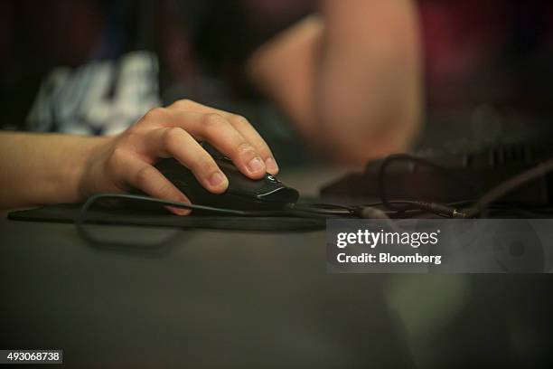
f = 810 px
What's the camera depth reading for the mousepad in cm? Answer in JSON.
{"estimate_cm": 62.4}
